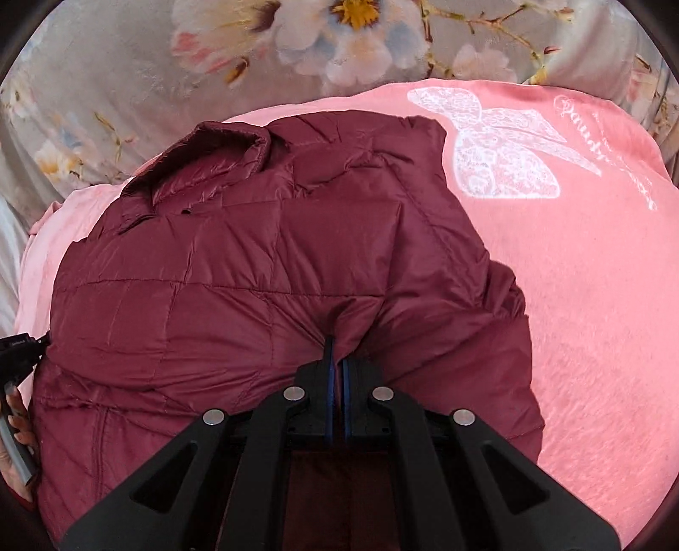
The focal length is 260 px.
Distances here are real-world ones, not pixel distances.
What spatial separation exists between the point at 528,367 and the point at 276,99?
448 mm

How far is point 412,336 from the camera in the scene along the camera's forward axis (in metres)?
0.101

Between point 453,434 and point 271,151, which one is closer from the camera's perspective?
point 453,434

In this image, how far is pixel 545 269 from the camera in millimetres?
124

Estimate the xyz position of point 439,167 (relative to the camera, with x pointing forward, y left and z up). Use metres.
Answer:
(0.148, -0.064, 0.069)

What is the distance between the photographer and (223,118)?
1.151 feet

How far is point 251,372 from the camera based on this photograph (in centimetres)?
11.0

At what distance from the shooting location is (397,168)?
0.142 metres

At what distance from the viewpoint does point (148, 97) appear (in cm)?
26.1

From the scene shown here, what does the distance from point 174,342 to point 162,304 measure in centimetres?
3.0

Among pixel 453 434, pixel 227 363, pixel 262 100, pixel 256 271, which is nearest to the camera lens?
pixel 453 434

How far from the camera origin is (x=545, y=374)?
0.301 feet

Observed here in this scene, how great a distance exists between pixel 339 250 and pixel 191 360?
3.71 inches

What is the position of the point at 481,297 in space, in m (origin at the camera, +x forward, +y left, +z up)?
(0.105, -0.064, -0.010)

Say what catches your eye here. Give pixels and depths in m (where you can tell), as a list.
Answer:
- grey floral sheet (127, 64)
- dark maroon quilted puffer jacket (272, 271): 0.132 m

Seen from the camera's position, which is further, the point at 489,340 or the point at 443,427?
the point at 489,340

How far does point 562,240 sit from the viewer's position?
0.433 ft

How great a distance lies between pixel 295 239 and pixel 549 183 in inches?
8.57
